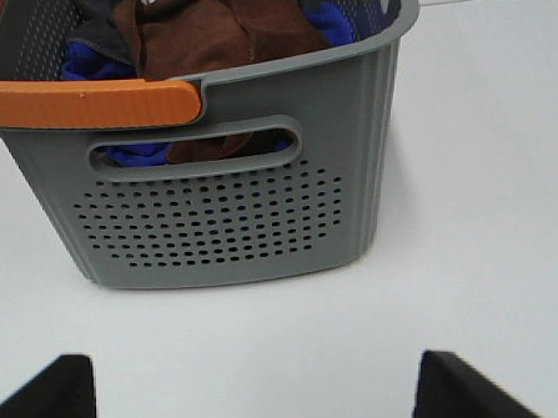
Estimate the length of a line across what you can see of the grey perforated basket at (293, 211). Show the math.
True size ~ 24.6 cm
Opposite edges: (70, 252), (395, 73)
Size in pixels = sqrt((395 - 70)**2 + (252 - 73)**2) = 371 px
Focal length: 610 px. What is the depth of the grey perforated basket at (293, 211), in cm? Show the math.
Distance = focal length * true size / size in pixels = 610 * 24.6 / 371 = 40.4 cm
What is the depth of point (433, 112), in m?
0.570
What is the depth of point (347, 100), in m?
0.339
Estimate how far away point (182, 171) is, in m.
0.362
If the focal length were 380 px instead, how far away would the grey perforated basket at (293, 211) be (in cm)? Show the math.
Distance = focal length * true size / size in pixels = 380 * 24.6 / 371 = 25.2 cm
